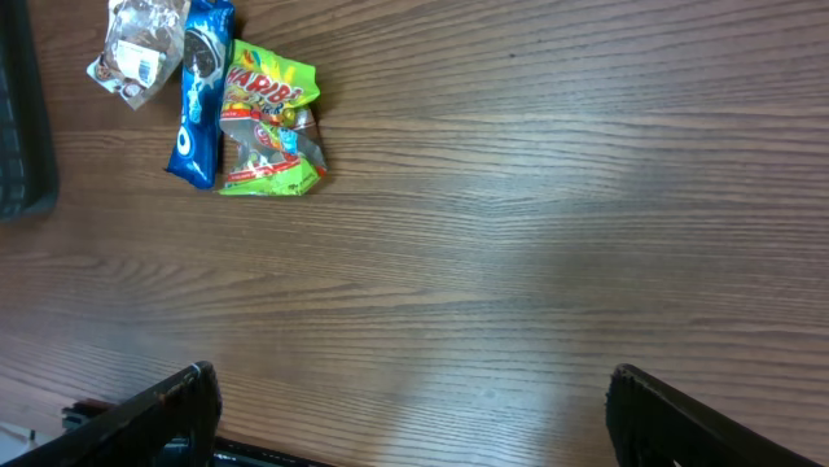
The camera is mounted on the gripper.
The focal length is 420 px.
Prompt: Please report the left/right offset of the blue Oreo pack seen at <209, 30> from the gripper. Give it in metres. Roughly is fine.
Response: Seen from the wrist camera, the blue Oreo pack seen at <209, 30> is offset from the fingertips by 0.20 m left.

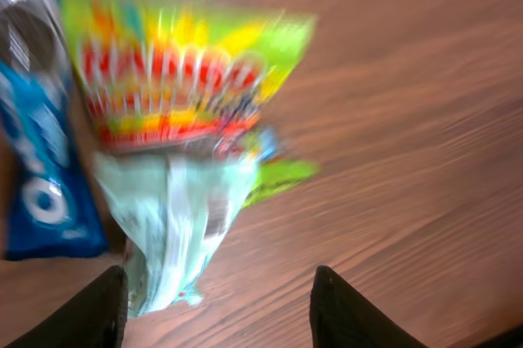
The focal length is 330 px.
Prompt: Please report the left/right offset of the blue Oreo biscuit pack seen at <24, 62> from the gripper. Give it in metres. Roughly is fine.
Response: Seen from the wrist camera, the blue Oreo biscuit pack seen at <24, 62> is offset from the fingertips by 0.10 m left.

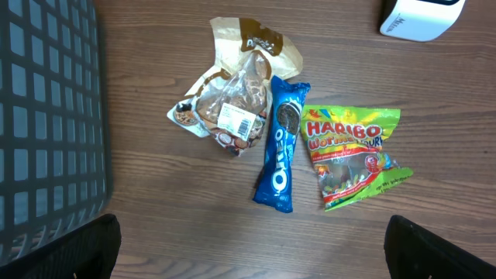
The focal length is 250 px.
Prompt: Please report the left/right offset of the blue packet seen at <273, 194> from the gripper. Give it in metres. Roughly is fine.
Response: Seen from the wrist camera, the blue packet seen at <273, 194> is offset from the fingertips by 0.03 m right.

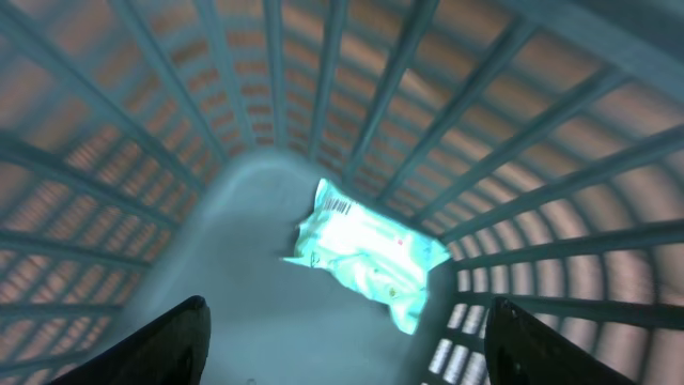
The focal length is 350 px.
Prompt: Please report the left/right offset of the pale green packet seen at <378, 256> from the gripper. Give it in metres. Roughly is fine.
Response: Seen from the wrist camera, the pale green packet seen at <378, 256> is offset from the fingertips by 0.03 m right.

